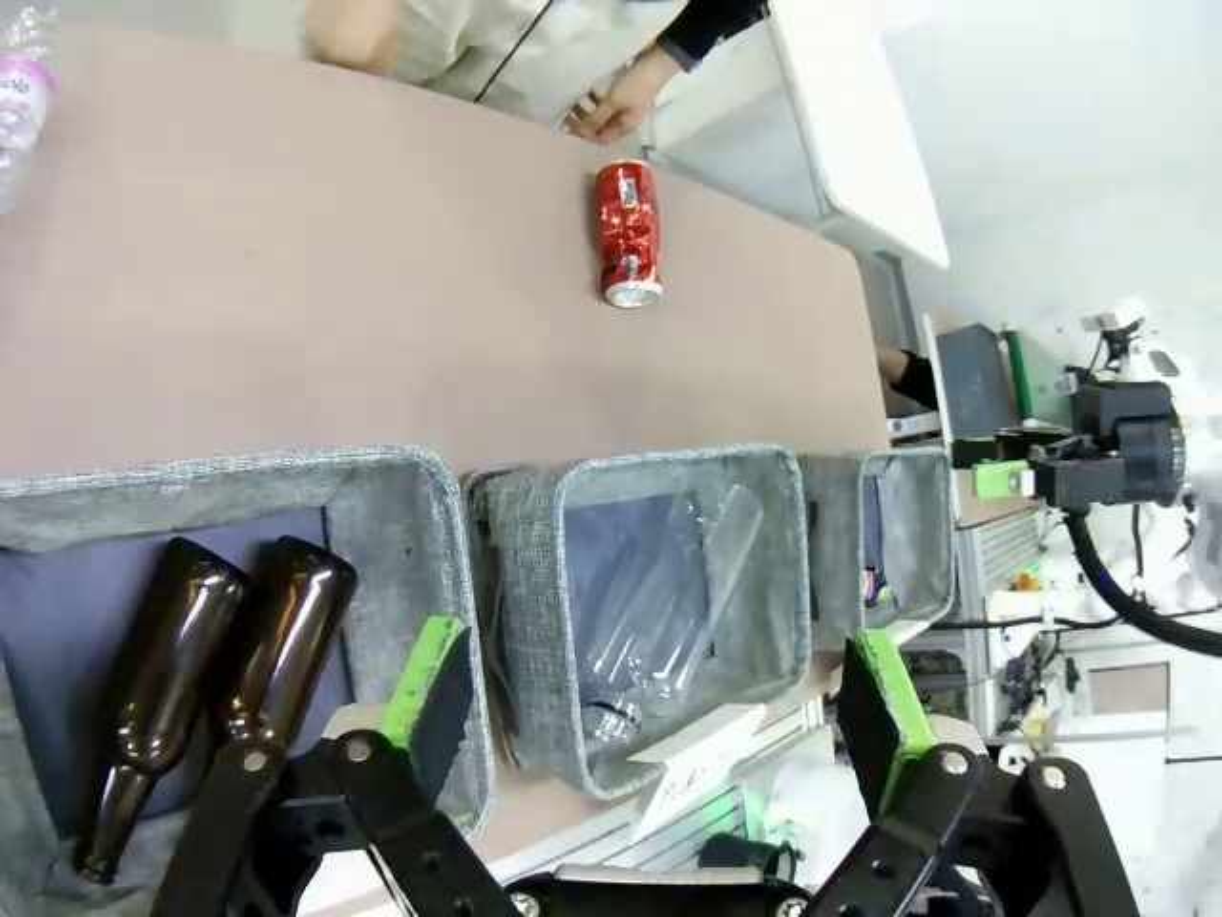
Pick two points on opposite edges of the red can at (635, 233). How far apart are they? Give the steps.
Physical size ≈ 5.2 cm
Opposite edges: (602, 236), (660, 232)
Size in the image = √((660 − 602)² + (236 − 232)²) = 58 px
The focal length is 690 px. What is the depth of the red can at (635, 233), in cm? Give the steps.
Depth = focal length × physical size / size in the image = 690 × 5.2 / 58 = 61.9 cm
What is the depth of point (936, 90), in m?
1.984
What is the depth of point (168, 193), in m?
0.357
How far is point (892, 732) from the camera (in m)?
0.105
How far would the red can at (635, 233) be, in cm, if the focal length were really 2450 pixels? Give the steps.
Depth = focal length × physical size / size in the image = 2450 × 5.2 / 58 = 219.7 cm
